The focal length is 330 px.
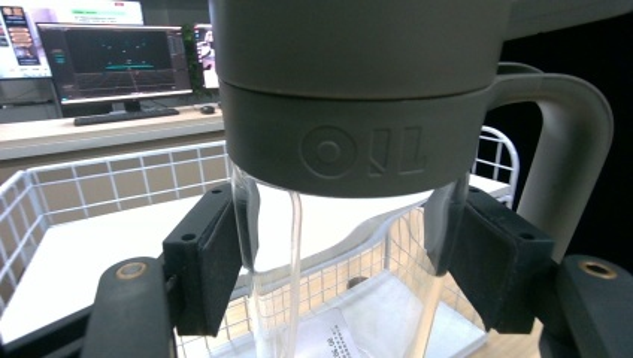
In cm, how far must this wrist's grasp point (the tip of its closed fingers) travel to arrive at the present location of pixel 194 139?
147.2

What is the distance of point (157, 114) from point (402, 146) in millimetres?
1712

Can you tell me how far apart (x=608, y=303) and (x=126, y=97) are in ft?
6.155

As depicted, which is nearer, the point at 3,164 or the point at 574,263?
the point at 574,263

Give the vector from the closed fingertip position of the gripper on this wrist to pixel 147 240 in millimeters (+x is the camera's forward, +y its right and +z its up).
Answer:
(127, -136, -39)

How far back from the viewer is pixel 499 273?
0.071 meters

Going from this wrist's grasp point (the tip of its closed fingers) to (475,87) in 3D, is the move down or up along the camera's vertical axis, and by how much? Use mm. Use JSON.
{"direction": "up", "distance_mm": 24}

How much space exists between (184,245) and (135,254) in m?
0.185

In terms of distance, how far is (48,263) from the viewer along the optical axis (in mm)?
216

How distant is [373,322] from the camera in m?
0.075

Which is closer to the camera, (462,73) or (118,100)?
(462,73)

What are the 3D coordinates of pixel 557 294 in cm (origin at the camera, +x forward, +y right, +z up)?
(6.2, 4.7, -2.2)

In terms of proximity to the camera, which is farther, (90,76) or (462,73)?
(90,76)

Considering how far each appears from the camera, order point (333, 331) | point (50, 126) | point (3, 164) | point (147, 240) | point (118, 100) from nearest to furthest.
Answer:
point (333, 331), point (147, 240), point (3, 164), point (50, 126), point (118, 100)

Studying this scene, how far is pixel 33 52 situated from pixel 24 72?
0.215 meters

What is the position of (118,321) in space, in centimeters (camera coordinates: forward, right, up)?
(5.2, -3.2, -2.3)

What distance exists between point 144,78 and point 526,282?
1.861 metres

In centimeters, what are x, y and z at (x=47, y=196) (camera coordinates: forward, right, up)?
(122.1, -102.4, -6.4)

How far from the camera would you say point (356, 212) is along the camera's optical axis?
0.207 ft

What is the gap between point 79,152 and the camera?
1.241m

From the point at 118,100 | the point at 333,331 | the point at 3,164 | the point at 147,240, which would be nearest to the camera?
the point at 333,331

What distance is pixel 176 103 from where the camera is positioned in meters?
1.856

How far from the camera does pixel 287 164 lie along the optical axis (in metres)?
0.060

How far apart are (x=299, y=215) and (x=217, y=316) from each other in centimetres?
3.6

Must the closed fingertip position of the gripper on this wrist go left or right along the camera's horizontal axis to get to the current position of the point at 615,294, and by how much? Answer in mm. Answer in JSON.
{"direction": "right", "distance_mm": 42}

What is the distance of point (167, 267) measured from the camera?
0.071 meters

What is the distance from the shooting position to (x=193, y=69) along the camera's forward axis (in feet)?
5.654
